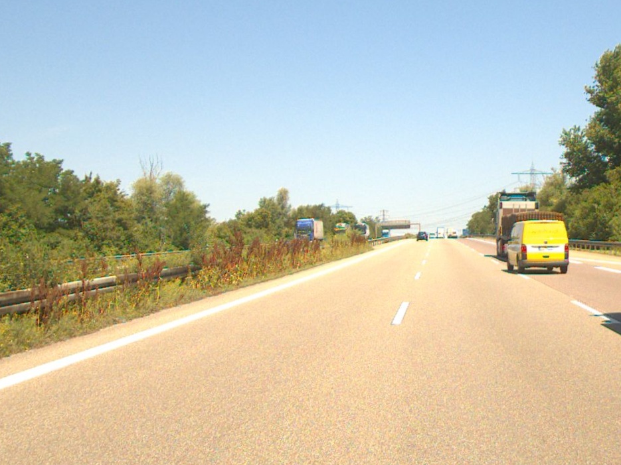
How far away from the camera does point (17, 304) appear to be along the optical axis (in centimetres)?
1633

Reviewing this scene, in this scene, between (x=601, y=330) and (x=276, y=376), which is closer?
(x=276, y=376)

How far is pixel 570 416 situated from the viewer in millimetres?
8574

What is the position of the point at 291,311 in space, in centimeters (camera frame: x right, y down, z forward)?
(-34, 145, 2084)

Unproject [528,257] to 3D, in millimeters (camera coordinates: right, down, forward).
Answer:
(7815, 837, 37957)

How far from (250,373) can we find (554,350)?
13.2 feet

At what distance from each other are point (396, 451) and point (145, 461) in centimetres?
169

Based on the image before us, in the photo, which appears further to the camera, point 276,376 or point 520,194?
point 520,194

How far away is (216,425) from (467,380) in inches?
126

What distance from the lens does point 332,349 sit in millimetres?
14158

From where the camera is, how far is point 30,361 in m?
13.7

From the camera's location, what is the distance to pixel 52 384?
1152 centimetres

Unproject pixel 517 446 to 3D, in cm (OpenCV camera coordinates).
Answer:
(146, 145, 748)

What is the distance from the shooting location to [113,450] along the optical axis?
799cm

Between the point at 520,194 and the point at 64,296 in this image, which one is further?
the point at 520,194

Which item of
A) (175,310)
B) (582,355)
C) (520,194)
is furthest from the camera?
(520,194)

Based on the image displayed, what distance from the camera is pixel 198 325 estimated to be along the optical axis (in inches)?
723

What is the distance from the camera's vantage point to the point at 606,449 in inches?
284

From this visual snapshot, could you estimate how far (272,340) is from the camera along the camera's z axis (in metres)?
15.5

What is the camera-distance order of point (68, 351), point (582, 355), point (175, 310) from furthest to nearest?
point (175, 310), point (68, 351), point (582, 355)

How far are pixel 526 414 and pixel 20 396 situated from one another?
4904 millimetres

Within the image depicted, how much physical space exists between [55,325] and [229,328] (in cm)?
266

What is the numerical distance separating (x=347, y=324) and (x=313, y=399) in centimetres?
807
